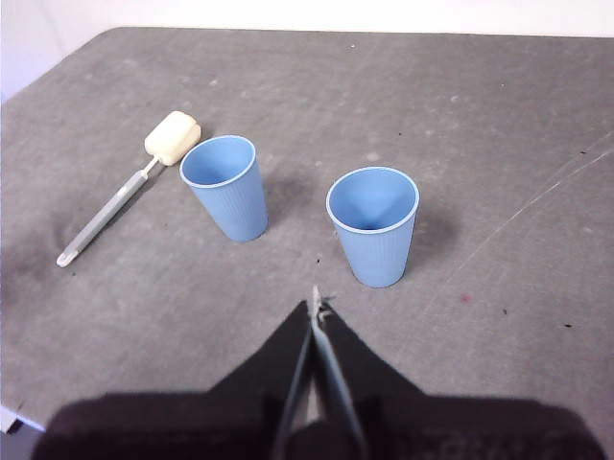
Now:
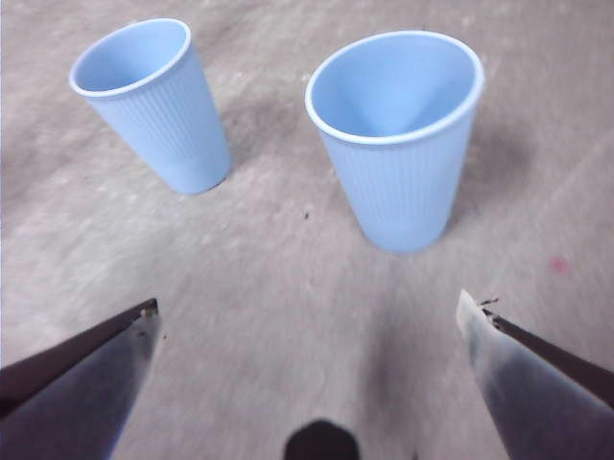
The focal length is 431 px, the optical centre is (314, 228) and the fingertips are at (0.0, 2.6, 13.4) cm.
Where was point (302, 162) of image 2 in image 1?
[315, 224]
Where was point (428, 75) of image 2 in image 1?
[392, 192]
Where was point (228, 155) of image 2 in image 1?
[266, 217]
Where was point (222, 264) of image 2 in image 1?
[264, 289]
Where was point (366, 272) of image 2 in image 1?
[354, 298]
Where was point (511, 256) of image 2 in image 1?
[439, 292]
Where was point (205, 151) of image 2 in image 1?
[254, 217]
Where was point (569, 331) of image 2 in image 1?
[466, 335]
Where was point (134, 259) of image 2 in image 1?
[206, 283]
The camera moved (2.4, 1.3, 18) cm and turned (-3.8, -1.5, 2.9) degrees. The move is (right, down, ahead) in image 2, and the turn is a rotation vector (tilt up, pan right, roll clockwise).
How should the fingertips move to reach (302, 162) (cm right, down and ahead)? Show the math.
Same point in image 1: (315, 224)
Lens distortion: small
With the camera's turn undone = (315, 224) rotated by (3.8, 1.5, -2.9) degrees = (325, 195)
Disparity in y = 195 - 162 = 33 px
Pixels from centre = 195 - 228 = -33 px
Depth = (focal length * move down - pixels from centre * move ahead) / disparity = (431 * 1.3 - (-33) * 18) / 33 = (560.3 - (-594)) / 33 = 1154.3 / 33 = 35.0 cm
Right of the camera = (x - centre x) * depth / focal length = (302 - 314) * 35.0 / 431 = -1.0 cm
Down from the camera = (y - centre y) * depth / focal length = (162 - 228) * 35.0 / 431 = -5.4 cm
Offset = (right, down, depth) - fingertips = (-1.0, -5.4, 35.0) - (0.0, 2.6, 13.4) = (-1.0, -8.0, 21.6) cm
Between the fingers? no
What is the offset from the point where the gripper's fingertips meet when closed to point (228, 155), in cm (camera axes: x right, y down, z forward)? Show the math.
Same point in image 1: (266, 217)
Lens distortion: small
With the camera's turn undone = (266, 217) rotated by (3.8, 1.5, -2.9) degrees = (276, 191)
Disparity in x = 276 - 228 = 48 px
Pixels from centre = 276 - 314 = -38 px
Depth = (focal length * move right - pixels from centre * move ahead) / disparity = (431 * 2.4 - (-38) * 18) / 48 = (1034.4 - (-684)) / 48 = 1718.4 / 48 = 35.8 cm
Right of the camera = (x - centre x) * depth / focal length = (228 - 314) * 35.8 / 431 = -7.1 cm
Down from the camera = (y - centre y) * depth / focal length = (155 - 228) * 35.8 / 431 = -6.1 cm
Offset = (right, down, depth) - fingertips = (-7.1, -6.1, 35.8) - (0.0, 2.6, 13.4) = (-7.1, -8.7, 22.4) cm
Between the fingers? no
